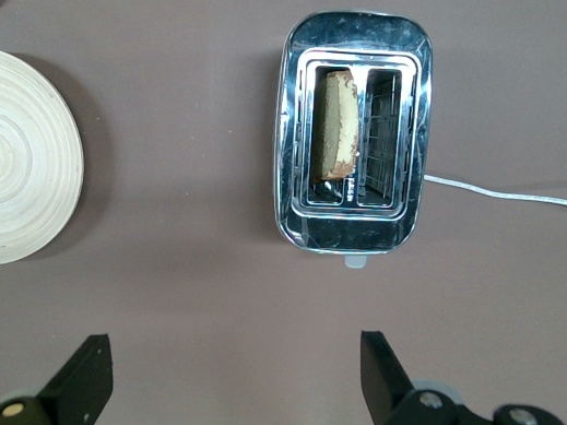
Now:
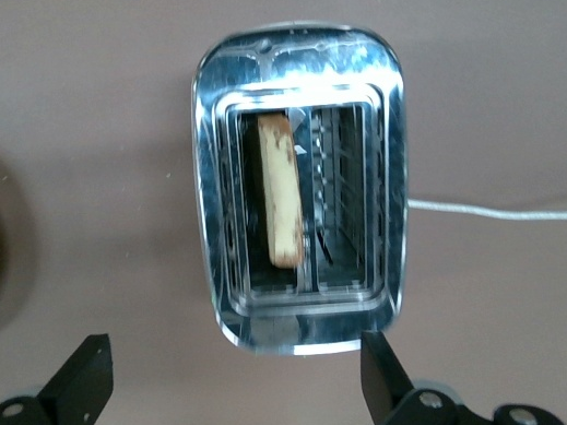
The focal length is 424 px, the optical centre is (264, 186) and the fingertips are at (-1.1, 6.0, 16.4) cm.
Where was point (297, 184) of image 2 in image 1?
[357, 113]
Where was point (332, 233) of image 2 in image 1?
[362, 180]
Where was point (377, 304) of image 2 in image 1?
[399, 220]
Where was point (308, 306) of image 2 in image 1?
[348, 214]
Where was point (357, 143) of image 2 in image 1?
[394, 101]
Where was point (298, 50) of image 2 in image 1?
[364, 27]
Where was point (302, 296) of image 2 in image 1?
[344, 207]
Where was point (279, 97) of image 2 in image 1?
[346, 58]
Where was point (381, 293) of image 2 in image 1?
[403, 212]
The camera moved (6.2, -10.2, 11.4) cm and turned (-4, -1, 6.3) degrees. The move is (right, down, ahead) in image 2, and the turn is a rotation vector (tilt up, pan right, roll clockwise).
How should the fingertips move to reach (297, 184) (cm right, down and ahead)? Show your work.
In image 1: (357, 113)
Lens distortion: small
With the camera's turn undone = (357, 113) rotated by (4, 1, -6.3) degrees = (356, 71)
Parallax in y = 71 − 184 = -113 px
Pixels from centre = 71 − 186 = -115 px
Depth = (focal length × move down − pixels from centre × move ahead) ÷ parallax = (424 × (-10.2) − (-115) × 11.4) ÷ (-113) = (-4324.8 − (-1311)) ÷ (-113) = -3013.8 ÷ (-113) = 26.7 cm
Right of the camera = (x − centre x) × depth ÷ focal length = (297 − 264) × 26.7 ÷ 424 = 2.1 cm
Down from the camera = (y − centre y) × depth ÷ focal length = (184 − 186) × 26.7 ÷ 424 = -0.1 cm
Offset = (right, down, depth) − fingertips = (2.1, -0.1, 26.7) − (-1.1, 6.0, 16.4) = (3.2, -6.1, 10.3) cm
Between the fingers? no
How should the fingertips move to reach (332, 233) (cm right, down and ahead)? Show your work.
In image 1: (362, 180)
Lens distortion: small
With the camera's turn undone = (362, 180) rotated by (4, 1, -6.3) degrees = (367, 139)
Parallax in y = 139 − 233 = -94 px
Pixels from centre = 139 − 186 = -47 px
Depth = (focal length × move down − pixels from centre × move ahead) ÷ parallax = (424 × (-10.2) − (-47) × 11.4) ÷ (-94) = (-4324.8 − (-535.8)) ÷ (-94) = -3789 ÷ (-94) = 40.3 cm
Right of the camera = (x − centre x) × depth ÷ focal length = (332 − 264) × 40.3 ÷ 424 = 6.5 cm
Down from the camera = (y − centre y) × depth ÷ focal length = (233 − 186) × 40.3 ÷ 424 = 4.5 cm
Offset = (right, down, depth) − fingertips = (6.5, 4.5, 40.3) − (-1.1, 6.0, 16.4) = (7.6, -1.5, 23.9) cm
Between the fingers? no
